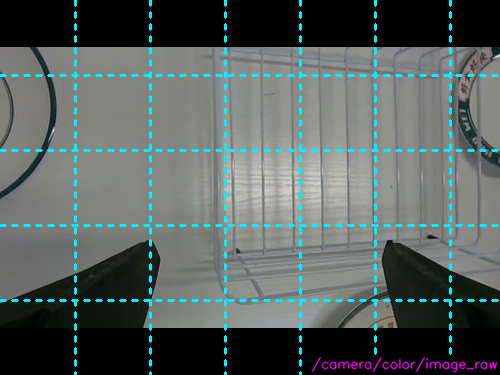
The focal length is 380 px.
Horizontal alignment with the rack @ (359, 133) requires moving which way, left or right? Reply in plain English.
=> From what I can see, right.
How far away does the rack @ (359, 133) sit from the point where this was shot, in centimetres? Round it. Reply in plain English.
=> The camera is 42 centimetres from the rack @ (359, 133).
